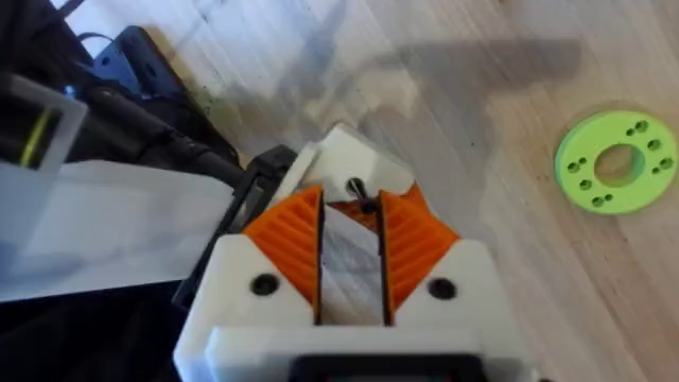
(1) Which is closer: pixel (x=413, y=76), the holder at (x=342, y=154)?
A) the holder at (x=342, y=154)
B) pixel (x=413, y=76)
Solution: A) the holder at (x=342, y=154)
